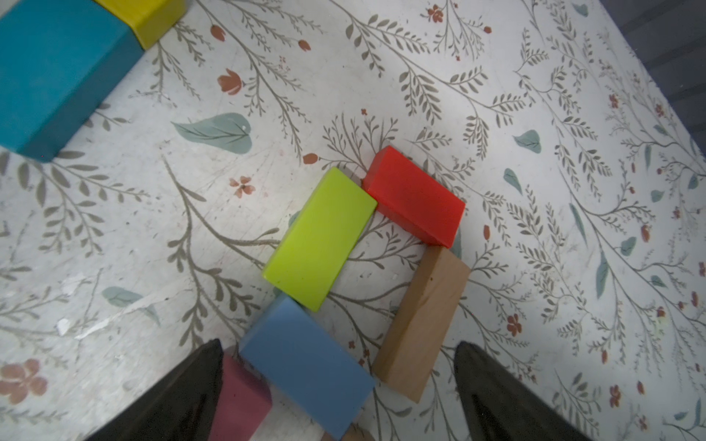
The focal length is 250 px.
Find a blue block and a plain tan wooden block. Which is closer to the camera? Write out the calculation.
Blue block: pixel (290, 350), depth ≈ 10.8 cm
Plain tan wooden block: pixel (408, 354), depth ≈ 12.8 cm
Depths: 10.8 < 12.8
Answer: blue block
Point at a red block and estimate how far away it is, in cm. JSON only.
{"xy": [415, 201], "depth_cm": 13.8}
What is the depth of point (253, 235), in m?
0.12
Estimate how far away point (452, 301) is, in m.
0.14
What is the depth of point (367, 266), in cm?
14.1
